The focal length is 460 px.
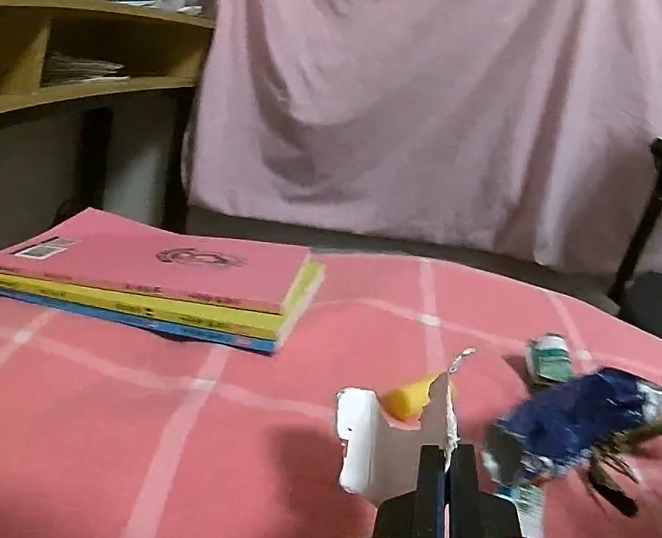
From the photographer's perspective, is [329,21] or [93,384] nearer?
[93,384]

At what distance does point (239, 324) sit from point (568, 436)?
15.5cm

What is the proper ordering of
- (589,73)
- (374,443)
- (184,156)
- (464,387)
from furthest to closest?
(184,156), (589,73), (464,387), (374,443)

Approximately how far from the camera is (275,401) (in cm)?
18.8

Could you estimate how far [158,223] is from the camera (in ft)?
3.879

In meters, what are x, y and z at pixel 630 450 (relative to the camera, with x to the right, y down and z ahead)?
(0.151, 0.091, 0.186)

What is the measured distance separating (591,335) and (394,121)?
0.773 metres

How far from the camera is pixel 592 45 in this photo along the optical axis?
80.4cm

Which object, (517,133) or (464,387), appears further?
(517,133)

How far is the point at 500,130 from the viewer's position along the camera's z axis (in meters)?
0.923

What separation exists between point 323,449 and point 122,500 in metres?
0.080

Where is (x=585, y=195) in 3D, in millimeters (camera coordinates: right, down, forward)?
(559, -184, 913)

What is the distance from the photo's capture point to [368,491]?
124 mm

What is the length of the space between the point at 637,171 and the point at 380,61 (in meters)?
0.633

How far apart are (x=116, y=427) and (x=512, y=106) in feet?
3.165

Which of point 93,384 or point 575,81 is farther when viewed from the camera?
point 575,81

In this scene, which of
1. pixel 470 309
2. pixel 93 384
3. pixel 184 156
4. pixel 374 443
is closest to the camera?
pixel 374 443

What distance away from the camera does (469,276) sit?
34.7 cm

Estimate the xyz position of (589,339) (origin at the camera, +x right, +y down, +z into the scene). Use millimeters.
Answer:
(182, 47, 286)

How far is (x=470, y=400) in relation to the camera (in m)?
0.212

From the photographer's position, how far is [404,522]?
0.269ft

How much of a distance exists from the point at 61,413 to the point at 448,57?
0.966 metres

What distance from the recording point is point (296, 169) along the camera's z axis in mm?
1034
